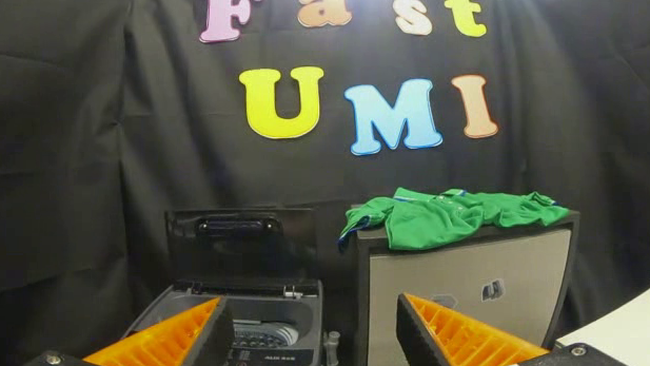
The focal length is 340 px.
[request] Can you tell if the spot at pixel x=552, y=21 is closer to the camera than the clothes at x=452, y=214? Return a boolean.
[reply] false
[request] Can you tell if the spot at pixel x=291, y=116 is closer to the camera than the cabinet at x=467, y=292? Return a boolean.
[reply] false
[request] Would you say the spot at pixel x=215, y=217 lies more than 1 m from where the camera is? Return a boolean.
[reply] false
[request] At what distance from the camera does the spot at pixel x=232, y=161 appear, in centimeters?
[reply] around 123.0 cm
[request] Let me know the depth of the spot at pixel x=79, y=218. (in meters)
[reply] around 0.859 m
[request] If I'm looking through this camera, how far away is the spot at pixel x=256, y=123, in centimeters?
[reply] around 125.8 cm
